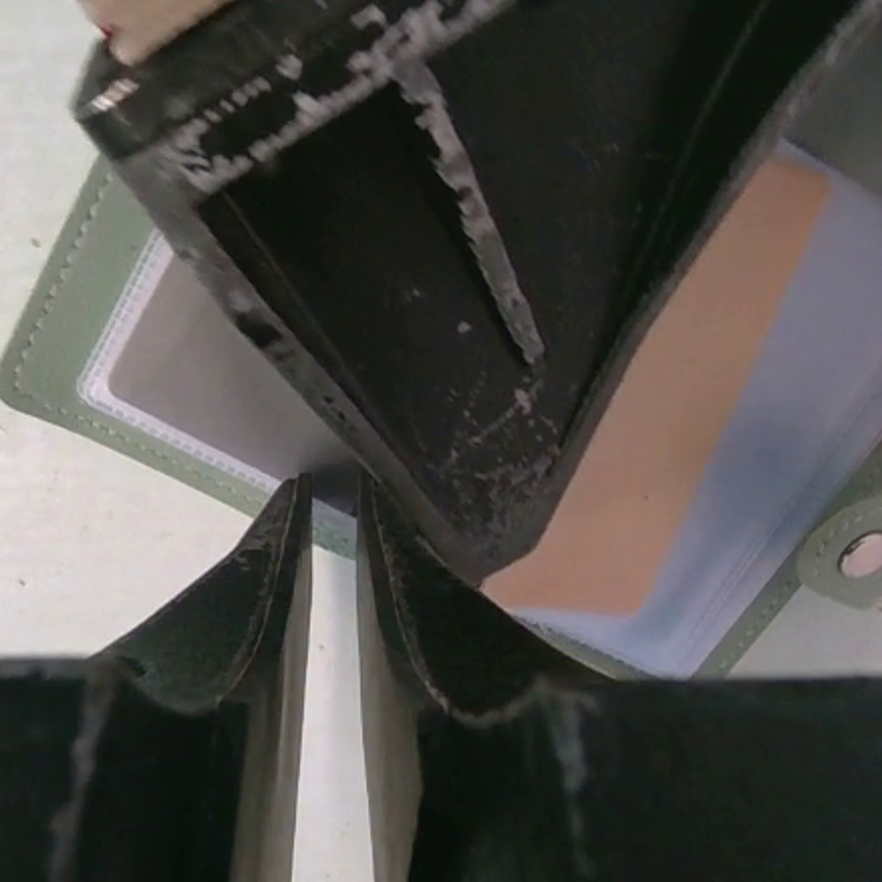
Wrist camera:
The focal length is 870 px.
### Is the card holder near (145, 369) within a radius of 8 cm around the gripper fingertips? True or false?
true

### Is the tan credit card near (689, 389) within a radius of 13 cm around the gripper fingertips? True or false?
true

